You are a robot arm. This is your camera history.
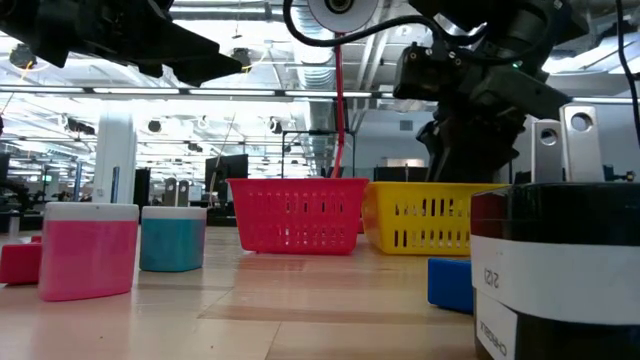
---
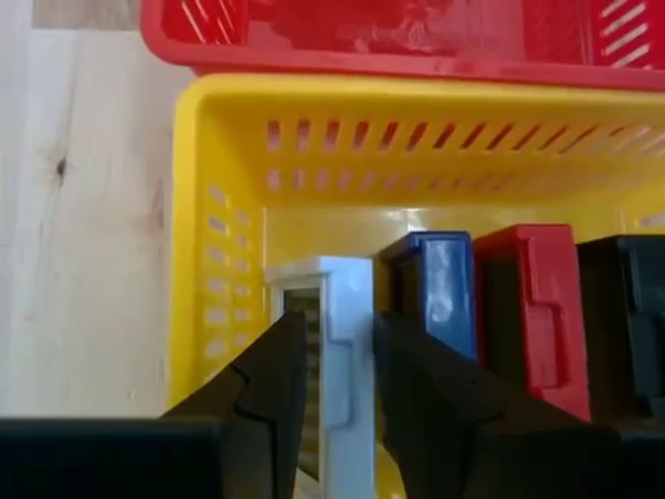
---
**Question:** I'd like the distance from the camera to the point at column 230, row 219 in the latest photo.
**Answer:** Around 114 mm.

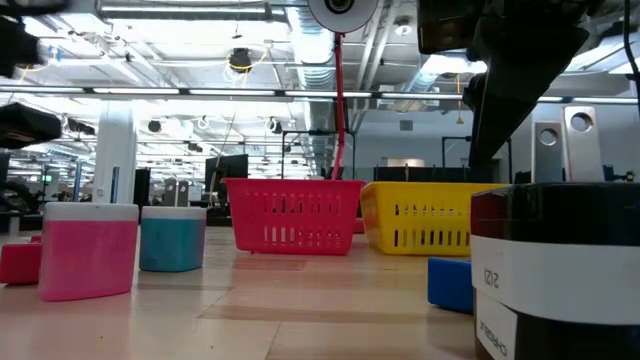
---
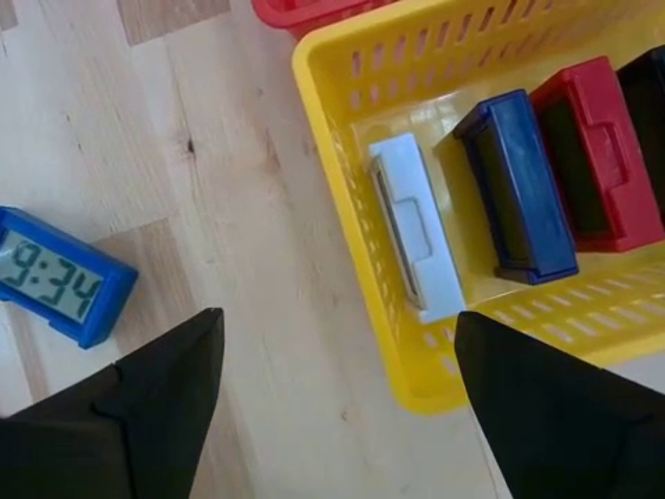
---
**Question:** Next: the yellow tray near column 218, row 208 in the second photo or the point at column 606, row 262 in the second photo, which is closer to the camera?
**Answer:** The yellow tray near column 218, row 208 in the second photo.

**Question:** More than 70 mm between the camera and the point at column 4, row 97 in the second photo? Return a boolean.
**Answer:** True

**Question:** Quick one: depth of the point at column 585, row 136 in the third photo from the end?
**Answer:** Around 118 mm.

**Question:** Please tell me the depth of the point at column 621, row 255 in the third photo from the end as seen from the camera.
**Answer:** Around 123 mm.

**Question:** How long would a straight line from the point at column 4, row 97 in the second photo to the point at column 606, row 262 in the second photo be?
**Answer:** Around 190 mm.

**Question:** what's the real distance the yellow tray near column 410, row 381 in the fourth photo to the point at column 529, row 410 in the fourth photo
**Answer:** Around 55 mm.

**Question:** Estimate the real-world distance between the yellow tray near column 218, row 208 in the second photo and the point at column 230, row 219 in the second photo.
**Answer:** Around 11 mm.

